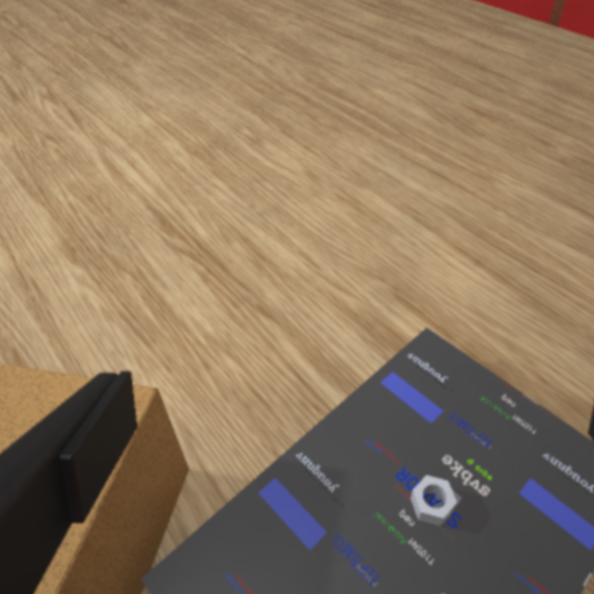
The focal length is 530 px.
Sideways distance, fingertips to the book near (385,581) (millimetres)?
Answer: 13 mm to the right.
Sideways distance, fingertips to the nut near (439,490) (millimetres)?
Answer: 39 mm to the right.
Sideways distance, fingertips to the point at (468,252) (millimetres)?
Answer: 94 mm to the right.
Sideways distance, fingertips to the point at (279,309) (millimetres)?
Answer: 41 mm to the left.
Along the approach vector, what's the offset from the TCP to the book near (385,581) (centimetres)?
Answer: 5.0 cm.
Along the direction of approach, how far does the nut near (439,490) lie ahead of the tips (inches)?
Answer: 3.1 in.
